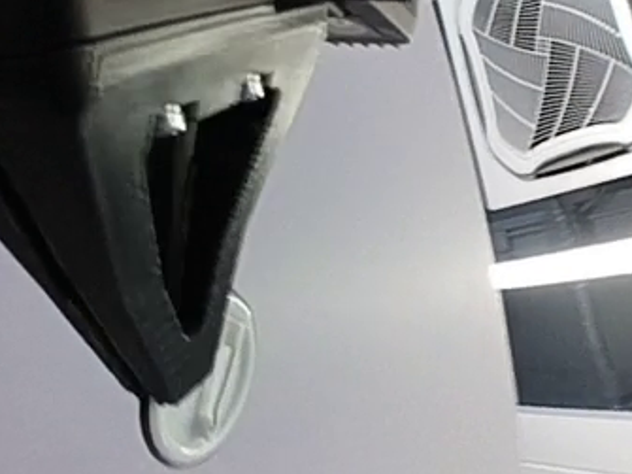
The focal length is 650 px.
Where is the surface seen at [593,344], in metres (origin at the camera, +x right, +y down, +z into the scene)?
(0.780, 0.299, 1.700)

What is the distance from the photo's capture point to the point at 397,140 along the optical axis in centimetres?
79.4

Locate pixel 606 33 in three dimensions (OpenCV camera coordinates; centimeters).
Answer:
(65.2, -44.8, 130.6)

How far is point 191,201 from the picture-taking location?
0.400ft

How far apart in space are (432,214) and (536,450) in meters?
1.230

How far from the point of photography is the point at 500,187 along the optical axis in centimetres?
164.4

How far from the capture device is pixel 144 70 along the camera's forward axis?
0.079 m

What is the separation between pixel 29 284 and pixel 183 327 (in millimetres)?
492

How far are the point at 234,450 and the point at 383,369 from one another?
0.656 ft

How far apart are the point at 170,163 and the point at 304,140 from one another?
617mm

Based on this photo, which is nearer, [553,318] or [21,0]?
[21,0]

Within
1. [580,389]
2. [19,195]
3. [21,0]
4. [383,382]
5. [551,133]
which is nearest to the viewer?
[21,0]

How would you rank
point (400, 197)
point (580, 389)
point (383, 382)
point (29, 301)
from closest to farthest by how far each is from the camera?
1. point (29, 301)
2. point (383, 382)
3. point (400, 197)
4. point (580, 389)

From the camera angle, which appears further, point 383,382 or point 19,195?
point 383,382

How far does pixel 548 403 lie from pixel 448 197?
1.298 meters

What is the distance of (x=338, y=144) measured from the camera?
2.459ft

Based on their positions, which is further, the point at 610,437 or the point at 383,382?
the point at 610,437

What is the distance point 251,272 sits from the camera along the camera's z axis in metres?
0.670

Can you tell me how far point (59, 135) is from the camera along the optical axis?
74mm

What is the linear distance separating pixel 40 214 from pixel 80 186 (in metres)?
0.011

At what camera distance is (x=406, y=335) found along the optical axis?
0.758 metres

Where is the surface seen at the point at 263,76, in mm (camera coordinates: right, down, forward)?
(-9, -28, 113)

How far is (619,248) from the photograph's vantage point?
4.478 ft
